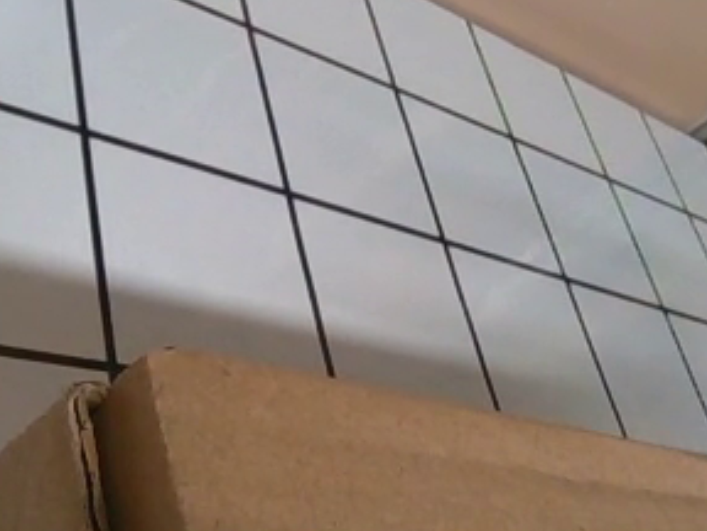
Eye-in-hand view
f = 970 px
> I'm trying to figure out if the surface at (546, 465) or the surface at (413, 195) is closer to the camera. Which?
The surface at (546, 465)
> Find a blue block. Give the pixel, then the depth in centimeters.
Blue block not found
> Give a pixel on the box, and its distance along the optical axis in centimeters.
(558, 529), 13.6 cm
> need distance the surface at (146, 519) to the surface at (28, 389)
20.1 cm
